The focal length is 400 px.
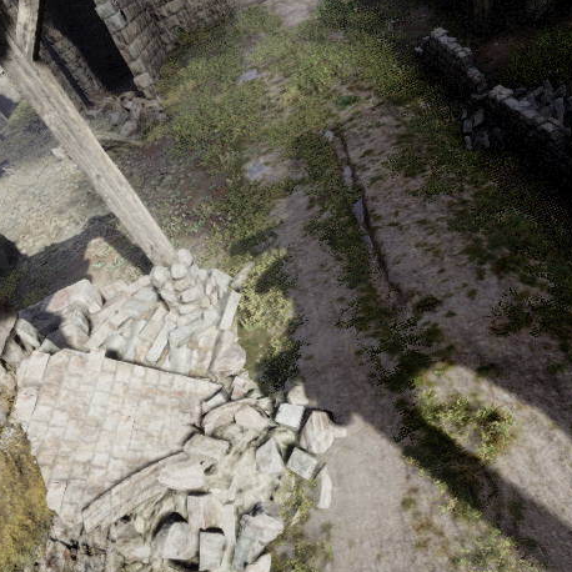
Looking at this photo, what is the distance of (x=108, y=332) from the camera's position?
6.47m

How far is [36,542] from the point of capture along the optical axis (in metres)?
3.66

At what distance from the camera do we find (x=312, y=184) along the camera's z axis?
8.22m

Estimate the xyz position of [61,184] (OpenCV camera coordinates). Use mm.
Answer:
(-7228, -3206, 13860)

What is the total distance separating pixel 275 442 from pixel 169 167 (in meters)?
9.07

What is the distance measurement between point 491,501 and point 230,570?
273 centimetres

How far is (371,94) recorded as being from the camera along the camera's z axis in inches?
385

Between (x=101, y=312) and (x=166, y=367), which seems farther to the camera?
(x=101, y=312)

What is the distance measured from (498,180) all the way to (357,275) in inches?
112

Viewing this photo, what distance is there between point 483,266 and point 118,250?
7.78 meters

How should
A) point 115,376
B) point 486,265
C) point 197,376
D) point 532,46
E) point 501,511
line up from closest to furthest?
1. point 501,511
2. point 115,376
3. point 486,265
4. point 197,376
5. point 532,46

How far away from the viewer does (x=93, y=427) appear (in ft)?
14.7

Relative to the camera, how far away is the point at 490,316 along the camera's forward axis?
4729 millimetres

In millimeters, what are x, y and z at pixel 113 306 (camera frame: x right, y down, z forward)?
(-2925, 392, 6998)

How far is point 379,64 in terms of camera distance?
421 inches

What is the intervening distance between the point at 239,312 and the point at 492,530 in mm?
4578

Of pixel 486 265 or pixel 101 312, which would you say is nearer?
pixel 486 265

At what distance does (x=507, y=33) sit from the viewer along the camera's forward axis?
31.2 feet

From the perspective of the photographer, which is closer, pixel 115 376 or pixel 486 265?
pixel 115 376

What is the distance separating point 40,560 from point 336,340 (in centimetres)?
390

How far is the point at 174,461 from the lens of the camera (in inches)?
183

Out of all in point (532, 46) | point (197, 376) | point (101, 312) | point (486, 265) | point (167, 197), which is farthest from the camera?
point (167, 197)

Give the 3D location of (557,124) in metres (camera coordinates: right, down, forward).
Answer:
(3.95, -2.31, 5.84)
